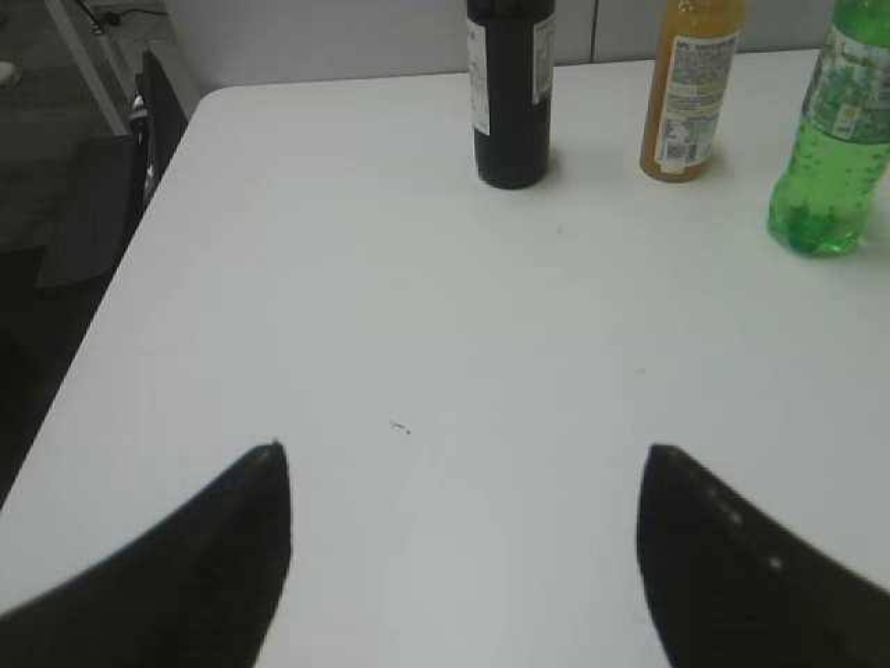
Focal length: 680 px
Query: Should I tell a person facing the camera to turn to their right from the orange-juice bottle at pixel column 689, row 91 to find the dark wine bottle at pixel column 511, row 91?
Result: yes
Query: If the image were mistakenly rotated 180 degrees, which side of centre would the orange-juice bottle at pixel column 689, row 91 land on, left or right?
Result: left
